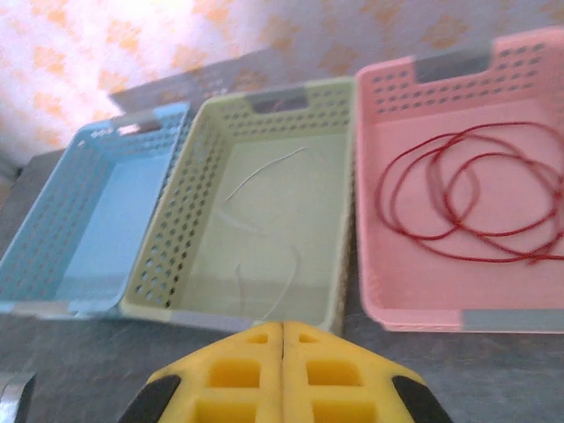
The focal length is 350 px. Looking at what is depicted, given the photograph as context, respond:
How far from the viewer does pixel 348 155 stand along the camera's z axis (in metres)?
0.335

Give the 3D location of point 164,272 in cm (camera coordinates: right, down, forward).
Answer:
(-13.4, 7.1, 37.9)

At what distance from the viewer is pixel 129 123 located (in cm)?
51.9

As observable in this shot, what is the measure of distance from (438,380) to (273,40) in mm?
454

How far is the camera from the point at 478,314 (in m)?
0.227

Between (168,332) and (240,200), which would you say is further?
(240,200)

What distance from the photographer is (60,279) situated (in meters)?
0.478

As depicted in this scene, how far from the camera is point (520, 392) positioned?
0.264 meters

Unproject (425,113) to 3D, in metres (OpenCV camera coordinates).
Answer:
(0.176, -0.120, 0.432)

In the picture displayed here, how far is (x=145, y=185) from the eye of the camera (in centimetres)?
53.8

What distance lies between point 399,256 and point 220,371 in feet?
1.005

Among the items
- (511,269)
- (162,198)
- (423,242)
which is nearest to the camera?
(511,269)

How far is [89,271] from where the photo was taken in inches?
18.71

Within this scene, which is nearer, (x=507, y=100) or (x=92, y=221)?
(x=507, y=100)

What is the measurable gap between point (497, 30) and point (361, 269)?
40.7 centimetres

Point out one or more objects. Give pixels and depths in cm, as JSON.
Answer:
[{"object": "green basket", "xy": [177, 239], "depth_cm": 40.1}]

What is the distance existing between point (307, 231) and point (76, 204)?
362 millimetres

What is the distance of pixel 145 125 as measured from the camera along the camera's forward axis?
518 mm
